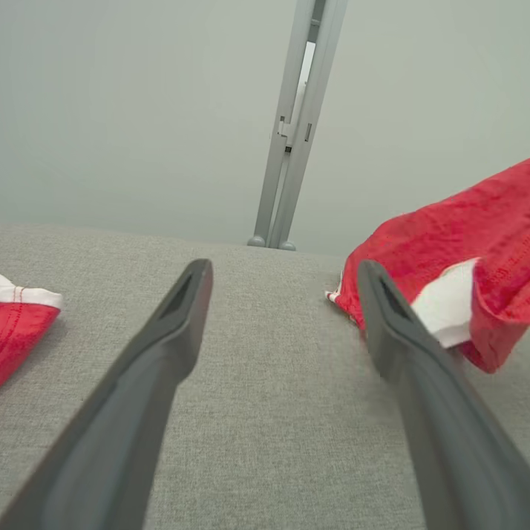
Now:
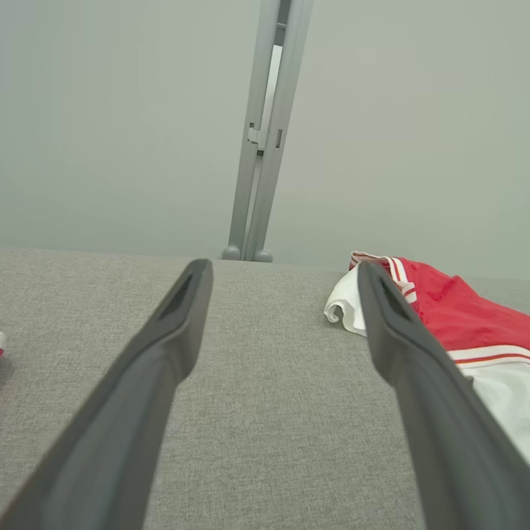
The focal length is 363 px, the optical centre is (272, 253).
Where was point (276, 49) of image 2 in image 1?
[309, 45]
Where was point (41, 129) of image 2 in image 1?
[82, 116]
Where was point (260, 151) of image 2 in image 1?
[288, 147]
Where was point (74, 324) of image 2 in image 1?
[119, 294]
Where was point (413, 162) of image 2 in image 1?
[441, 160]
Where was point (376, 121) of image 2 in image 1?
[405, 118]
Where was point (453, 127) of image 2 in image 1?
[482, 126]
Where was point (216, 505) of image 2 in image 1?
[250, 457]
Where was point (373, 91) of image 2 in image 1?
[404, 88]
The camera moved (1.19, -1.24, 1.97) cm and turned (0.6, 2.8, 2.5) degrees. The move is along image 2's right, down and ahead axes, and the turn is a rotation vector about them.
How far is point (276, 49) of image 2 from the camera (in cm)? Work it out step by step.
Match in image 1: (309, 45)
Lens distortion: small
Without the rotation = (309, 45) rotated by (-0.6, -2.8, -2.5) degrees = (282, 50)
Parallax in x = 282 - 276 = 6 px, too small to triangulate
Depth: about 64.1 cm
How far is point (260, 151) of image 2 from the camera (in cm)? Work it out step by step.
Match in image 1: (288, 147)
Lens distortion: small
Without the rotation = (288, 147) rotated by (-0.6, -2.8, -2.5) degrees = (266, 151)
Parallax in x = 266 - 260 = 6 px, too small to triangulate
Depth: about 71.3 cm
